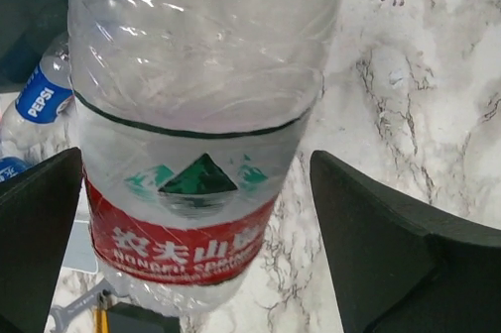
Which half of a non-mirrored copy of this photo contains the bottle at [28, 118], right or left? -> Left.
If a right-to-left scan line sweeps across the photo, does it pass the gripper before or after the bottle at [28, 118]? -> Before.
